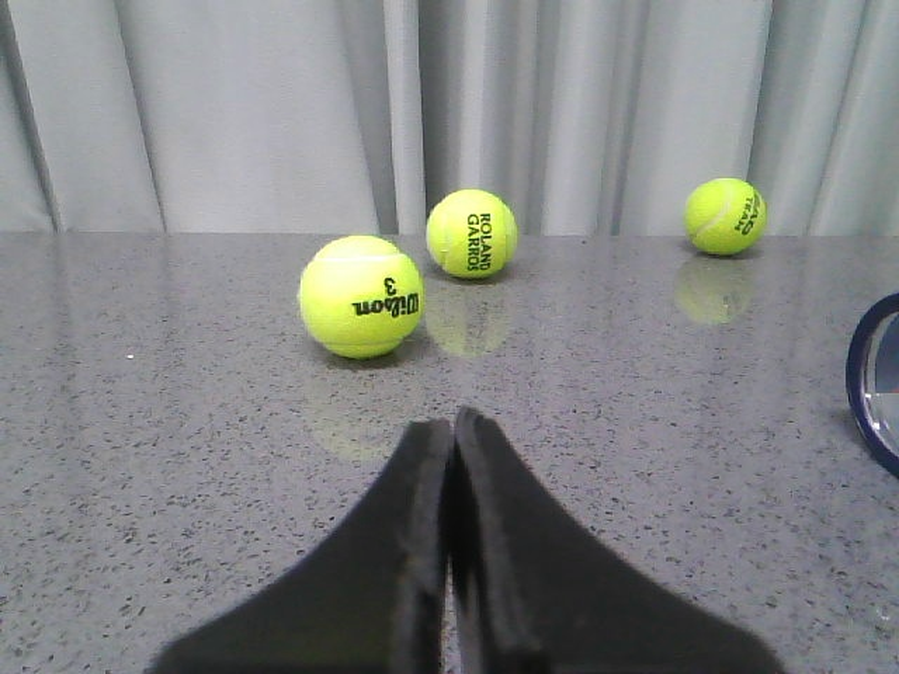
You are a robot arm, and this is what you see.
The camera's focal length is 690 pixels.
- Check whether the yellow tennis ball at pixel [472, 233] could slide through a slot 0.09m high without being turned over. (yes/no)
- yes
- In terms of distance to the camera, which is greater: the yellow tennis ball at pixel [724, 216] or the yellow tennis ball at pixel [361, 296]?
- the yellow tennis ball at pixel [724, 216]
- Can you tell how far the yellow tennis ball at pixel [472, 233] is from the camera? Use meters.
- 0.487m
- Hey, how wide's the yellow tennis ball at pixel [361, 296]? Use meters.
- 0.066m
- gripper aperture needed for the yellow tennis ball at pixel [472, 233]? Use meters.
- 0.066m
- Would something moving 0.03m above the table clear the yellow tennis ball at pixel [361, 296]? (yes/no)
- no
